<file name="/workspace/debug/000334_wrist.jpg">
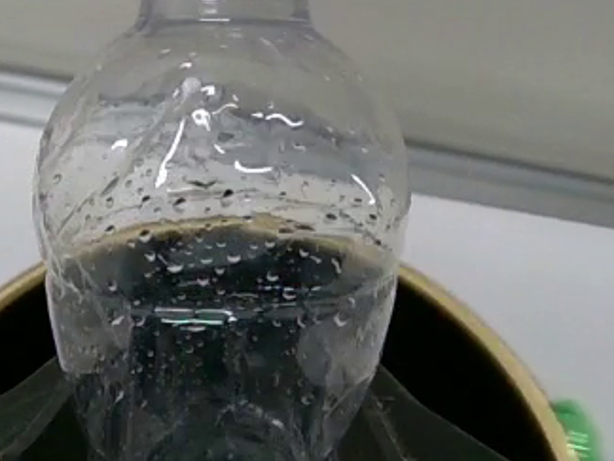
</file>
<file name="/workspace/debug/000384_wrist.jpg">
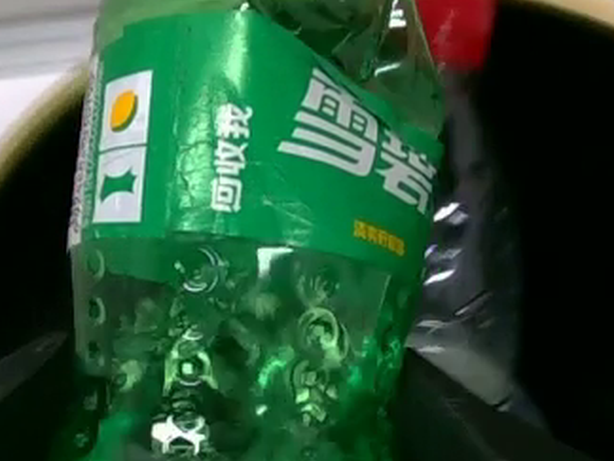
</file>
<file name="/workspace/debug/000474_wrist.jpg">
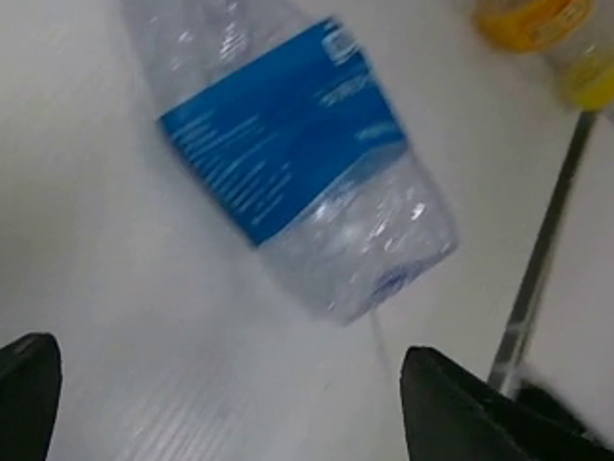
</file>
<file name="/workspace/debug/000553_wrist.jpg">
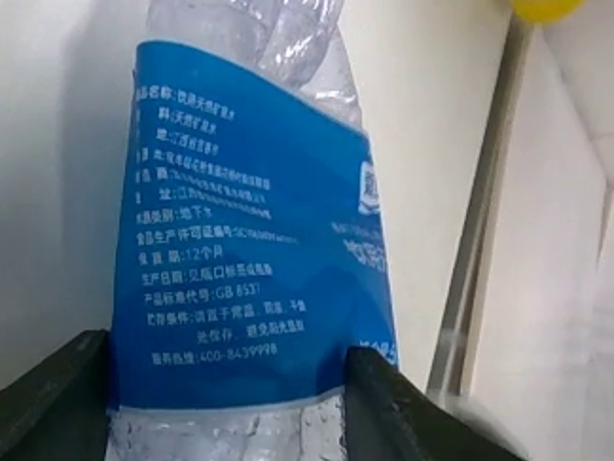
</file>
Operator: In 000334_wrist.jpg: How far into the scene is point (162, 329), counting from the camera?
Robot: 104 millimeters
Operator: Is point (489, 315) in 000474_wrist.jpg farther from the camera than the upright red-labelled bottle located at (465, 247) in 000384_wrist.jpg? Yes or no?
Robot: yes
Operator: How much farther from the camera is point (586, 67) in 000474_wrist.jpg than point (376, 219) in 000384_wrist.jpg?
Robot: 307 millimeters
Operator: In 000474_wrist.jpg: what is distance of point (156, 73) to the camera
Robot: 295 millimeters
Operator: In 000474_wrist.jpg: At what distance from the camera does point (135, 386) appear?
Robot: 259 millimeters
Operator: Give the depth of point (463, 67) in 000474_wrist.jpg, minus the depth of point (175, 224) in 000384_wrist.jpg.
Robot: 301 millimeters
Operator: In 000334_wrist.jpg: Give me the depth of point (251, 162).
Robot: 106 millimeters
